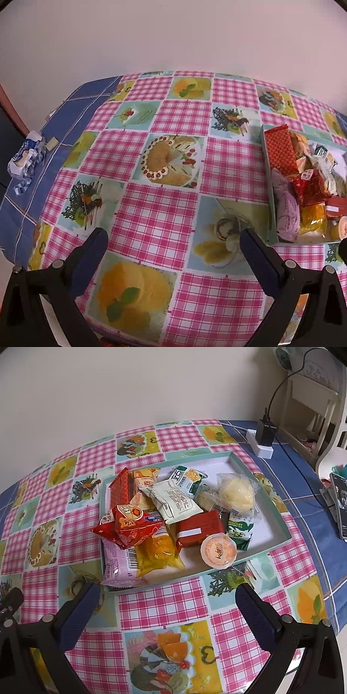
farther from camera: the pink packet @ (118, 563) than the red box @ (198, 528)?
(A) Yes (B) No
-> B
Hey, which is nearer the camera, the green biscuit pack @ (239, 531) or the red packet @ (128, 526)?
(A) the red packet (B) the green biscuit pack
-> A
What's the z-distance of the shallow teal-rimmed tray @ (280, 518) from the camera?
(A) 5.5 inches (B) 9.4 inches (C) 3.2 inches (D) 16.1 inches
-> B
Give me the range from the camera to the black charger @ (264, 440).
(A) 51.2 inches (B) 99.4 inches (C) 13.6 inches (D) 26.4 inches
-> C
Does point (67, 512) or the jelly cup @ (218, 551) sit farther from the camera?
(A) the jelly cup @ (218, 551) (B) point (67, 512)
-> B
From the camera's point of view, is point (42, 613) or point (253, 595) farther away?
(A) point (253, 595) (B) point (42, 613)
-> B
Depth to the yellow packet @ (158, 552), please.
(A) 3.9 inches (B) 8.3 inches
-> B
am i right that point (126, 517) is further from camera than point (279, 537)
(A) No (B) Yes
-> A
